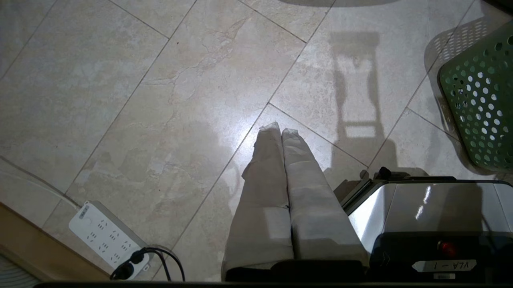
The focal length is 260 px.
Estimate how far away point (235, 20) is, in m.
0.741
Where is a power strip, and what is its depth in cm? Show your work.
Location: (95, 225)
Edge pixels: (79, 210), (130, 256)
Size in pixels = sqrt((130 - 79)**2 + (256 - 210)**2) = 69 px
Physical size ~ 18.3 cm
Distance = focal length * physical size / size in pixels = 260 * 18.3 / 69 = 69.0 cm
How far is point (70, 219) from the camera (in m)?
0.714
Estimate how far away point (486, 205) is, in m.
0.465
